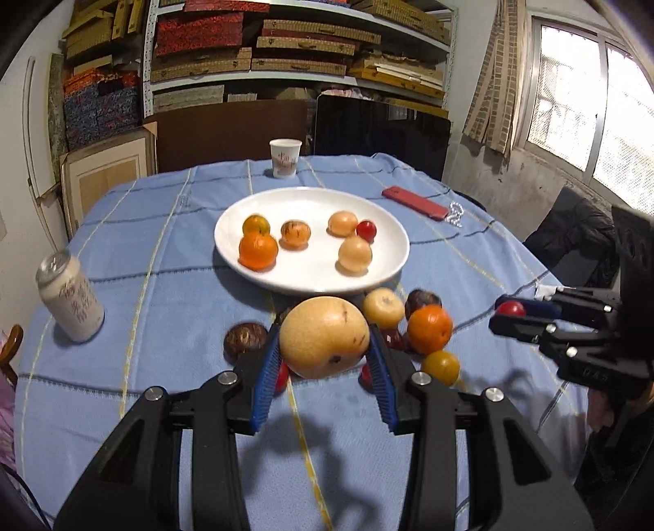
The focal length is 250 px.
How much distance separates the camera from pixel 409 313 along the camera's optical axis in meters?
0.261

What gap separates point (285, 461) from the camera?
0.143 m

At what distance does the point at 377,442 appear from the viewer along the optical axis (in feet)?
0.524

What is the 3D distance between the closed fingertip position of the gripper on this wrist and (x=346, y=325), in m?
0.034

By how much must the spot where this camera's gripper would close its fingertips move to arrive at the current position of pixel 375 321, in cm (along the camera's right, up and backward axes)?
(5.1, -1.5, -10.4)

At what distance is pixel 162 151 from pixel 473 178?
1.946 metres

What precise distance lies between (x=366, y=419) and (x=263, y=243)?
202 mm

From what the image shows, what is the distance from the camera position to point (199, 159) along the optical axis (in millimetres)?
1108

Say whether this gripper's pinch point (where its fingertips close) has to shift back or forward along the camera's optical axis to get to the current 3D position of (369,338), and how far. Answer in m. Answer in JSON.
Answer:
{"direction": "back", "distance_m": 0.023}

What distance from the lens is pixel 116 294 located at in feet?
0.773

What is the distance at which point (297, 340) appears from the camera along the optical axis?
0.099 m

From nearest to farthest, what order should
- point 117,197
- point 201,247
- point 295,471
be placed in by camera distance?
point 295,471, point 201,247, point 117,197

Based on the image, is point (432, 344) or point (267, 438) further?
point (432, 344)

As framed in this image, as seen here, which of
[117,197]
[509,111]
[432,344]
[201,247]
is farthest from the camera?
[509,111]

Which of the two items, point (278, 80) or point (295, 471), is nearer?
point (295, 471)

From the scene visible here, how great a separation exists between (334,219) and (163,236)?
0.268 meters

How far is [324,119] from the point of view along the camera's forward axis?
3.858 feet

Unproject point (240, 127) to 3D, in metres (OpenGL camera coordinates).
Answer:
(-0.432, 0.738, -1.110)

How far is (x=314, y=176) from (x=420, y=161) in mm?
1274

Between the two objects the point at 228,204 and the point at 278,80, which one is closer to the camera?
the point at 228,204

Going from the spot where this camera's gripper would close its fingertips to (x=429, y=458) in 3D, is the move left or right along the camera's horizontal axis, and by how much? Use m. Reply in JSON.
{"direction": "right", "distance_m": 0.026}

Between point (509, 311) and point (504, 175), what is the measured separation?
5.268 feet

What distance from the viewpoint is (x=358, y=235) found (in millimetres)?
350

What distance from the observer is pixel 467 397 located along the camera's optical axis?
0.069m

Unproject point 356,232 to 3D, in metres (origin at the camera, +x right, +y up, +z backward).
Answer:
(0.047, 0.053, -0.353)

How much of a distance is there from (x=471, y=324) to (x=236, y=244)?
31.2 cm

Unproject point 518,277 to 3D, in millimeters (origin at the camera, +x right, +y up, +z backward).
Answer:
(341, -14, -341)
